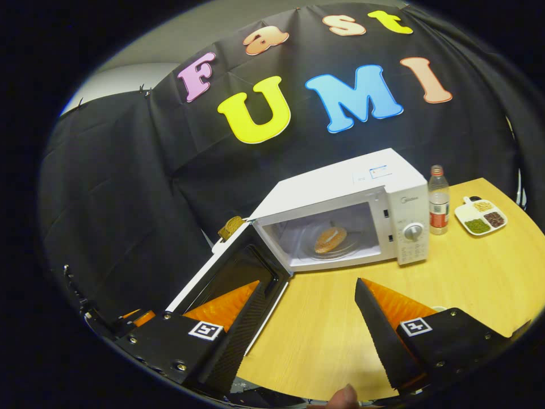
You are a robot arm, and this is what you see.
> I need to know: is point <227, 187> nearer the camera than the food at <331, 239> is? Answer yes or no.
No
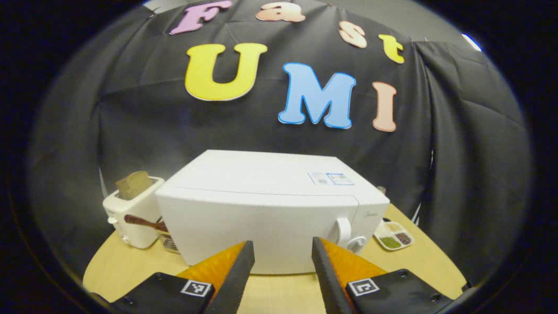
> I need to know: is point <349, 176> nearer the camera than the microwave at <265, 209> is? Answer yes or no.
No
